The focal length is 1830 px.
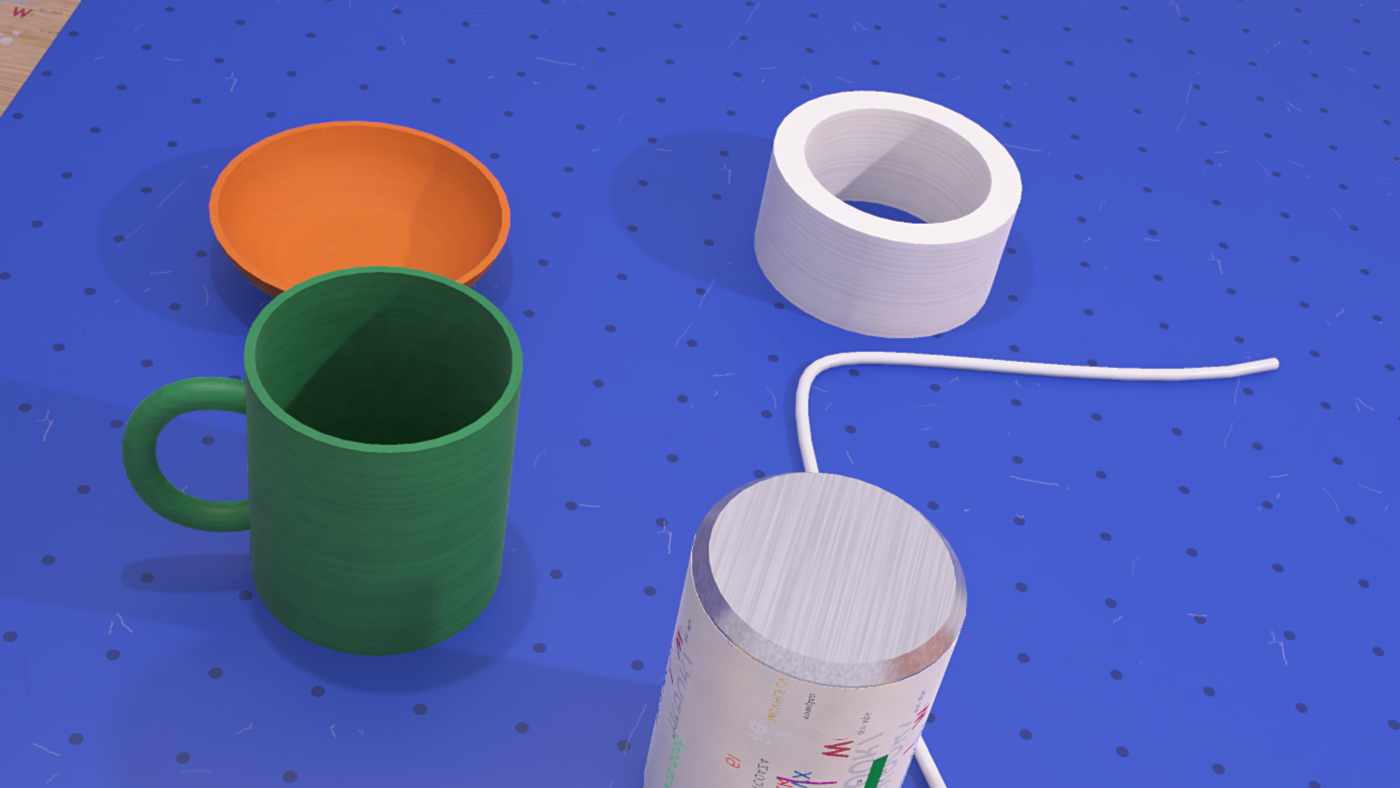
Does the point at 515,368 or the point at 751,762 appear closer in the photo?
the point at 751,762

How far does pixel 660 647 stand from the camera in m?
0.593

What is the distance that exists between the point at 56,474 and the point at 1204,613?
1.294 feet

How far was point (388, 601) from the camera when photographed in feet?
1.826

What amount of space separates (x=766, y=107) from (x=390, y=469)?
364 mm

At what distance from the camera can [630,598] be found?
0.606 meters

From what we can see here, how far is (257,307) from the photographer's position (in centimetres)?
68.2

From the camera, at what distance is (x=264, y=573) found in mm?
571

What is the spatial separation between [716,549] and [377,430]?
179 mm

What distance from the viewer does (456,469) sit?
1.733 feet

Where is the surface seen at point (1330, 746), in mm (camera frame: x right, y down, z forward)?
(208, 116, 604)

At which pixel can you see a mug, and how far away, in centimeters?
(355, 506), 52.7 centimeters

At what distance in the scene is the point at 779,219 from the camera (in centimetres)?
71.8

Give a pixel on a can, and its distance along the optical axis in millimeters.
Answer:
(806, 639), 461 millimeters

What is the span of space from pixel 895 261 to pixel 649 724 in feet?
0.714

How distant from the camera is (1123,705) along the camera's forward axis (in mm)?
603

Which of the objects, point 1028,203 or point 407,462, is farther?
point 1028,203

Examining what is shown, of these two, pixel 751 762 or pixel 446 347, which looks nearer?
pixel 751 762

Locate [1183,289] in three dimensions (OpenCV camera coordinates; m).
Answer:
(0.204, -0.044, 0.773)
